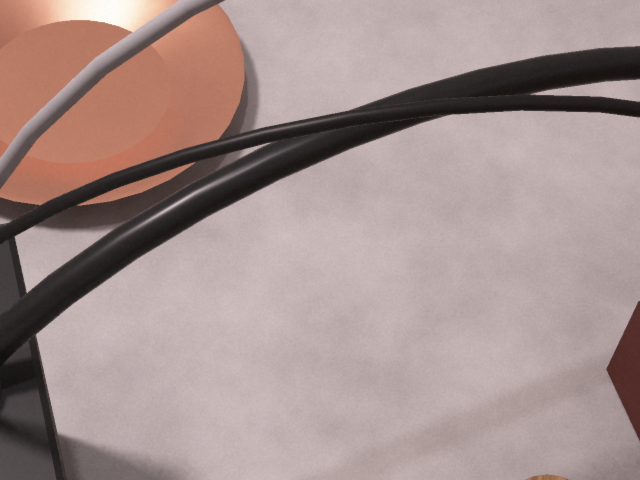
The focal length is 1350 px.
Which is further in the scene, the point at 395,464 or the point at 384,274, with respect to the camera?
the point at 384,274

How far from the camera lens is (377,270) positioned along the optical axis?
0.595m

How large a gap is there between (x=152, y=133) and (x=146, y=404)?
138 millimetres

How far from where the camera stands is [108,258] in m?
0.369

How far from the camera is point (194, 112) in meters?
0.625

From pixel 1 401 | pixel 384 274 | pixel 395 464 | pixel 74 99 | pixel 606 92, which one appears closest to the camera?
pixel 74 99

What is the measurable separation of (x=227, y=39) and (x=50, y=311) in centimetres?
29.7

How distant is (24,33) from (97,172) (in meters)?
0.098

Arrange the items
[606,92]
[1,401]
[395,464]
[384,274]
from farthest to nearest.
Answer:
[606,92], [384,274], [395,464], [1,401]

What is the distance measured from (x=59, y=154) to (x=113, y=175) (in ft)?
1.071

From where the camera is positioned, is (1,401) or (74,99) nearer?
(74,99)

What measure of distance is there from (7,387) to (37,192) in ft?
0.698

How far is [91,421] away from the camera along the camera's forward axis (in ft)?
1.787

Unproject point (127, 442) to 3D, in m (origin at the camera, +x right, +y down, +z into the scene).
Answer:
(-0.077, 0.081, 0.540)

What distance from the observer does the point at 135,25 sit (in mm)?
662

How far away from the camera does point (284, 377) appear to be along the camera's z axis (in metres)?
0.561

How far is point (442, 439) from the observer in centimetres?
54.9

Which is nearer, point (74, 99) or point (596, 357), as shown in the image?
point (74, 99)

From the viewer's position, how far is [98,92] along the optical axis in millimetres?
638

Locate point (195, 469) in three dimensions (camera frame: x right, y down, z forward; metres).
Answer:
(-0.049, 0.091, 0.535)

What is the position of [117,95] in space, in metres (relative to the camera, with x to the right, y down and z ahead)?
(-0.095, -0.068, 0.638)

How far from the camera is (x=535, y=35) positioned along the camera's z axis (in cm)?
68.2

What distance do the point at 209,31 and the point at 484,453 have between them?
0.244 meters
